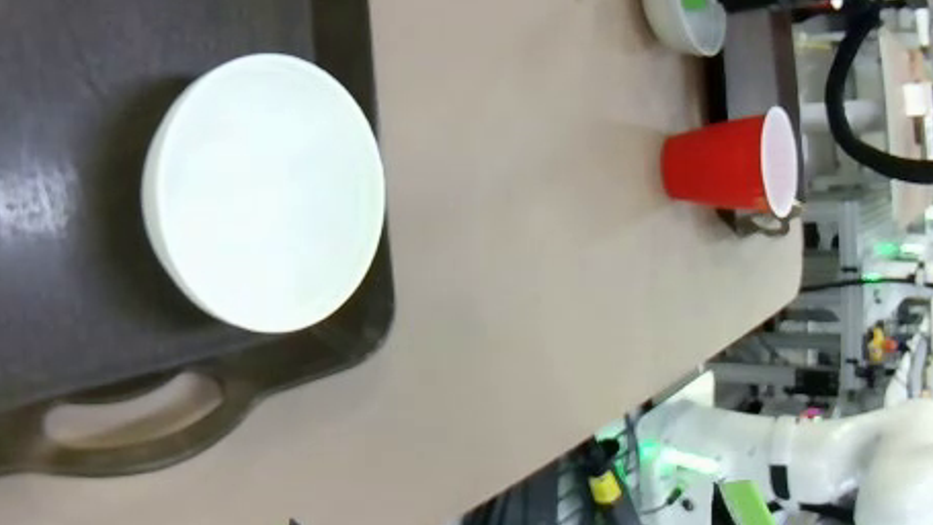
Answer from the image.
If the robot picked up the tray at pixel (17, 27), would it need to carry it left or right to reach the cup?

Right.

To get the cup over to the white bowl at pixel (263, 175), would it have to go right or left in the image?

Left.

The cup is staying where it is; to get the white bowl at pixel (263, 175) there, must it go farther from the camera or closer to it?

Farther.

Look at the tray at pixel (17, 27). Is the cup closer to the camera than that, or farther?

Farther.

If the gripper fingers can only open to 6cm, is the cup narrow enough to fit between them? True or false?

False.

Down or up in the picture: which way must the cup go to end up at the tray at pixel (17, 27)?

Up.

